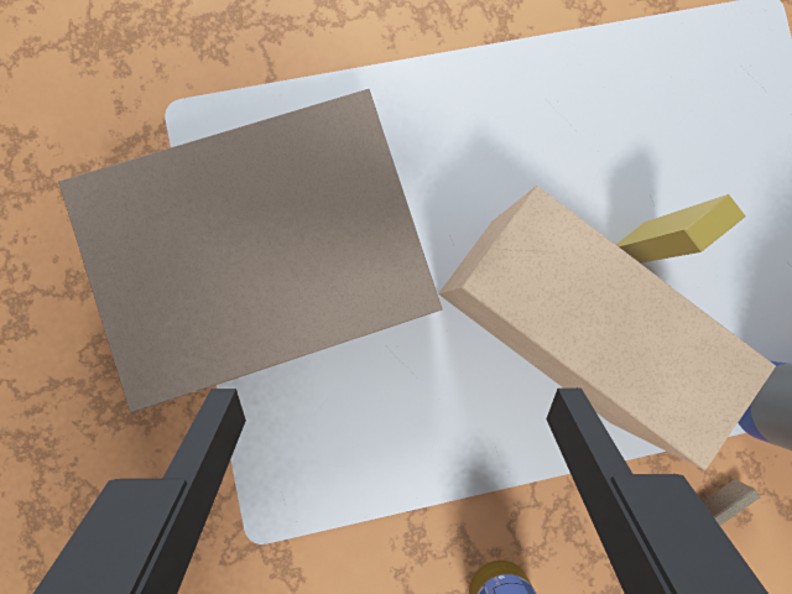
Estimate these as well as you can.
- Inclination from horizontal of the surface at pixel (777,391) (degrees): 90°
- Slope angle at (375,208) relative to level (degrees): 0°
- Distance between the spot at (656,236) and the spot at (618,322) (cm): 8 cm
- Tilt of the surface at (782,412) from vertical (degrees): 0°
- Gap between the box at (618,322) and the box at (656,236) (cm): 3 cm
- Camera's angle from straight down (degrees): 3°
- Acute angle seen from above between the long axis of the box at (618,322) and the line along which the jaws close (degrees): 37°
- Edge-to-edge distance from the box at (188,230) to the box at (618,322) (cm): 1 cm
